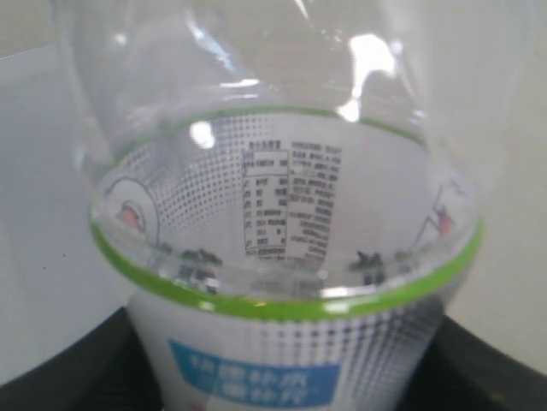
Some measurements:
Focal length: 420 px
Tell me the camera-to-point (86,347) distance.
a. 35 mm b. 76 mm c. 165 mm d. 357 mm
b
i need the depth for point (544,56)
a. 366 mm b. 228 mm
a
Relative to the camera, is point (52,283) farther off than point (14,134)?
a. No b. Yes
a
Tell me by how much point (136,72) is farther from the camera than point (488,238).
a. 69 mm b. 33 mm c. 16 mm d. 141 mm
a
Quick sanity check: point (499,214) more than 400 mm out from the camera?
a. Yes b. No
b
